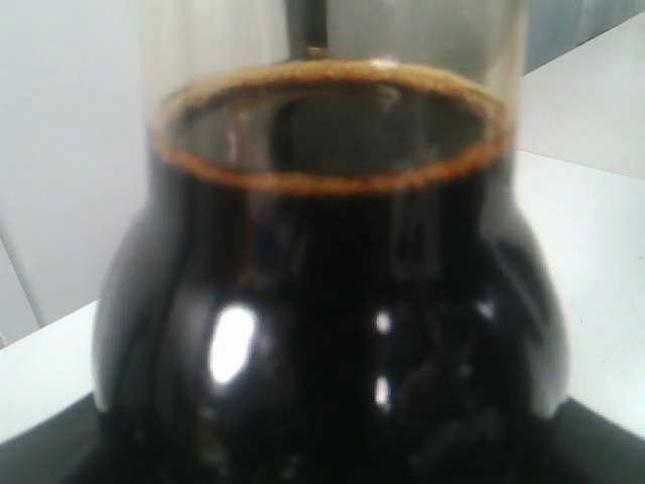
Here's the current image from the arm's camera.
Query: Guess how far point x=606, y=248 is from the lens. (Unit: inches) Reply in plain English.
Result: Estimated at 18.7 inches.
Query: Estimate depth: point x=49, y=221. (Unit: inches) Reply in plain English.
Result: Looks like 31.6 inches.
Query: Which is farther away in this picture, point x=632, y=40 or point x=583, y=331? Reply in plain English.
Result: My answer is point x=632, y=40.
